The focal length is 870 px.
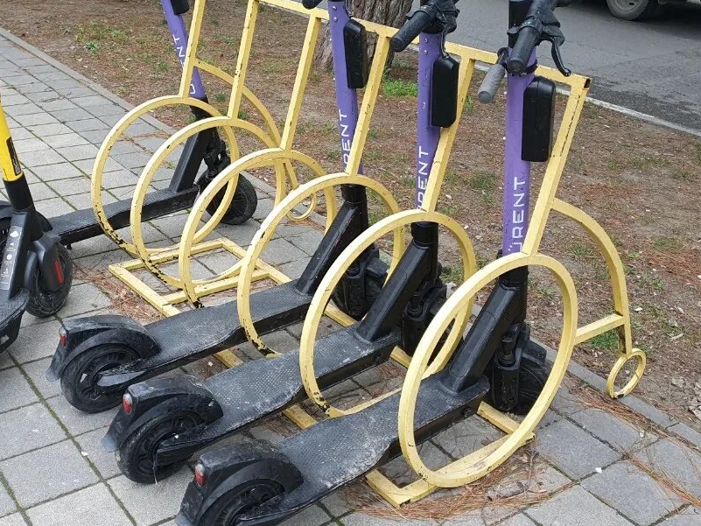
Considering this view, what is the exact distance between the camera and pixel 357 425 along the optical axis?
2.75 m

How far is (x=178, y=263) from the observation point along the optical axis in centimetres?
395

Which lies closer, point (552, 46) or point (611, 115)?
point (552, 46)

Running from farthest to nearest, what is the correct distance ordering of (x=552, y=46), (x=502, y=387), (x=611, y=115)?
(x=611, y=115)
(x=502, y=387)
(x=552, y=46)

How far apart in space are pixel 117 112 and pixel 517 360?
3.92 meters

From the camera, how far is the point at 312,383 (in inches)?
109

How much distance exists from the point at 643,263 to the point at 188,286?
2317 millimetres

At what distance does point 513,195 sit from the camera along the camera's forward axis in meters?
2.77

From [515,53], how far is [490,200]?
2.68 meters

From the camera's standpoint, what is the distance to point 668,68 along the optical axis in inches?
344

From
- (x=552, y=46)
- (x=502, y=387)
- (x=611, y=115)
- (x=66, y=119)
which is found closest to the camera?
(x=552, y=46)

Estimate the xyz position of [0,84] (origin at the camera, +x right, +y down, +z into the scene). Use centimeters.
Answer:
(-267, -136, 639)

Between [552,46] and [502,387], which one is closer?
[552,46]

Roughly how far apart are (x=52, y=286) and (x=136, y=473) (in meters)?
1.11

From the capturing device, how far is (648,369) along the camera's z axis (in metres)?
3.54

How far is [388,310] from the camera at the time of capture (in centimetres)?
308

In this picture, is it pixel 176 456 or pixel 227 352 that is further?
pixel 227 352

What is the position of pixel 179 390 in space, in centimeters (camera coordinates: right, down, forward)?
(-51, 38, 261)

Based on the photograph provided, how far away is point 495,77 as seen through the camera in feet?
7.74

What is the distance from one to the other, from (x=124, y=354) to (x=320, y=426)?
739 mm

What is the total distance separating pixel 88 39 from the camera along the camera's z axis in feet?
25.5

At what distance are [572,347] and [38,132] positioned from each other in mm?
3905

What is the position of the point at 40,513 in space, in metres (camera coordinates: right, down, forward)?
(-0.91, 0.74, 2.55)
